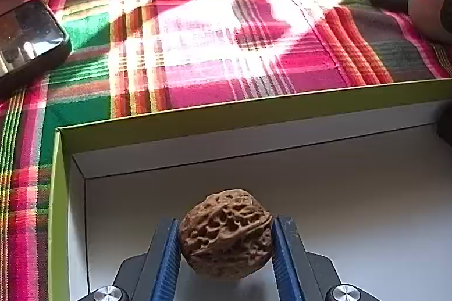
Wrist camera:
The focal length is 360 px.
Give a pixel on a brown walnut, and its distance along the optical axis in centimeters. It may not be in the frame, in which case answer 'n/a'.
(226, 241), 10 cm
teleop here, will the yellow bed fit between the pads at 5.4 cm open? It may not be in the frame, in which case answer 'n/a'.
n/a
